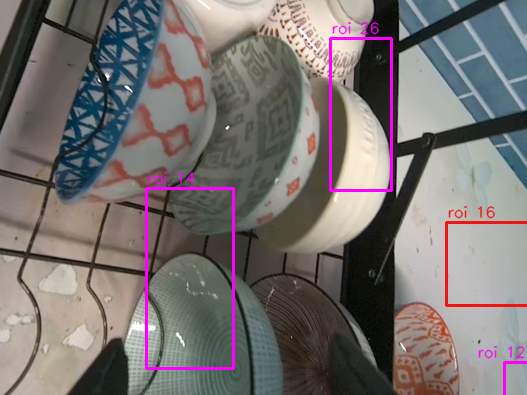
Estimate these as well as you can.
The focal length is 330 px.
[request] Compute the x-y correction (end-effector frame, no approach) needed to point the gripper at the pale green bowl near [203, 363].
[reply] left by 1.1 centimeters / down by 10.0 centimeters
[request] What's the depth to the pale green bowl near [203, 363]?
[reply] 19.6 centimeters
